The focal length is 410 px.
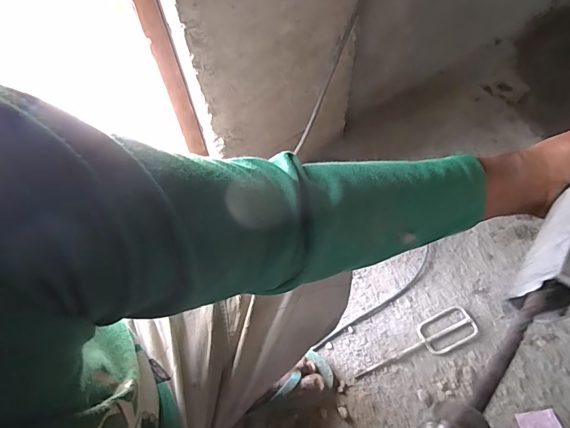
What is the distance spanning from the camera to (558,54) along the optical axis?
1183mm

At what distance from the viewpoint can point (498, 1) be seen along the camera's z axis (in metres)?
0.974

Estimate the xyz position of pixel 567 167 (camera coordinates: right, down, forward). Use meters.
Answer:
(0.256, -0.042, 0.379)

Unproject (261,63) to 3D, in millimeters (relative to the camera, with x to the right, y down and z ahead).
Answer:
(-35, -220, 592)

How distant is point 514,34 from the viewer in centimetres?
112.5

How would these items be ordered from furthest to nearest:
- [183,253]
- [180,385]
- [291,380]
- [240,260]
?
[291,380] → [180,385] → [240,260] → [183,253]

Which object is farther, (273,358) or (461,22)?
(461,22)

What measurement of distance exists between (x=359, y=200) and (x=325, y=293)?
0.426 feet

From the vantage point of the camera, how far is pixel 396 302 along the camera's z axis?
78.6 cm

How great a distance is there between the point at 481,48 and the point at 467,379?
0.819 metres

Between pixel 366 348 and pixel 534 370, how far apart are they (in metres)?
0.277

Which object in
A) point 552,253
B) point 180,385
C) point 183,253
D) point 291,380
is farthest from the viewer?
point 291,380

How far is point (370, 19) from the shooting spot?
75.8 cm

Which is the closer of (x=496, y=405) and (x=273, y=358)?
(x=273, y=358)

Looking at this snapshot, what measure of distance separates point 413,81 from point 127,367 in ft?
3.202

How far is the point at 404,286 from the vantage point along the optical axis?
802mm

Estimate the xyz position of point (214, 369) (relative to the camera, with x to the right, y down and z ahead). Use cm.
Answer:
(-7.2, 15.8, 40.9)

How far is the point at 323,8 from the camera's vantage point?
0.606m

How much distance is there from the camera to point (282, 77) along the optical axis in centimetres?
65.9

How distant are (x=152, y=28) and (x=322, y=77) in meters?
0.302

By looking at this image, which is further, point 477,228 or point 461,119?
point 461,119

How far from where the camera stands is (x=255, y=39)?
0.570 metres

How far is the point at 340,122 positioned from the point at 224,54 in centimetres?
37.4
